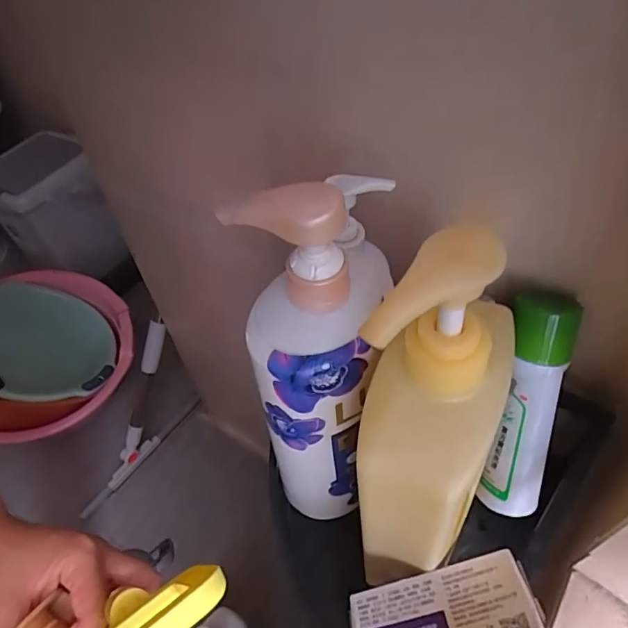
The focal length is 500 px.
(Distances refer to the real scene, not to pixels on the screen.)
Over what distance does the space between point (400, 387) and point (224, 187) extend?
45.7 centimetres

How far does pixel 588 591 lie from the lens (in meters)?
0.342

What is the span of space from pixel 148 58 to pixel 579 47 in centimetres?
35.4

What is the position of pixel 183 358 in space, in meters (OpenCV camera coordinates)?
(-0.268, 0.091, 1.034)

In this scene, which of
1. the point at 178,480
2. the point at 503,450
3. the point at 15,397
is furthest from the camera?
the point at 178,480

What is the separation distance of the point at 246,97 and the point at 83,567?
0.346 meters

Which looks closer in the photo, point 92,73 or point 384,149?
point 384,149

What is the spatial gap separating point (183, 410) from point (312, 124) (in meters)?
0.840

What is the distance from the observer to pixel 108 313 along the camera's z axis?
115.8 centimetres

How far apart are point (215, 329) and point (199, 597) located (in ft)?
2.365

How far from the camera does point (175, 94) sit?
0.470m

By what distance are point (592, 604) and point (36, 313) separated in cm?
120.1

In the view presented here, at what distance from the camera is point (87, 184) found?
1177 mm

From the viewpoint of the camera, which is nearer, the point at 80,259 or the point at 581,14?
the point at 581,14

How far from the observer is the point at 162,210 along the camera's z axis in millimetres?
730

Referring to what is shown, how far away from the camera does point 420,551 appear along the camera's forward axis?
10.40 inches

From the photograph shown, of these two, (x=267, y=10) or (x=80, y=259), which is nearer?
(x=267, y=10)

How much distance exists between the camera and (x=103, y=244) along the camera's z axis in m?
1.233

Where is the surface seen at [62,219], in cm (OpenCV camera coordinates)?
(-60.4, -22.8, 121.0)

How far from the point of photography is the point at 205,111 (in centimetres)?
46.7

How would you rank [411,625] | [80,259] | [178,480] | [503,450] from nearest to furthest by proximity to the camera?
1. [411,625]
2. [503,450]
3. [178,480]
4. [80,259]

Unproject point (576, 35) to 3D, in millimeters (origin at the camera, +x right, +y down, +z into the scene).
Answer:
(116, -123, 222)

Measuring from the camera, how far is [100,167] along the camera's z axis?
0.735m
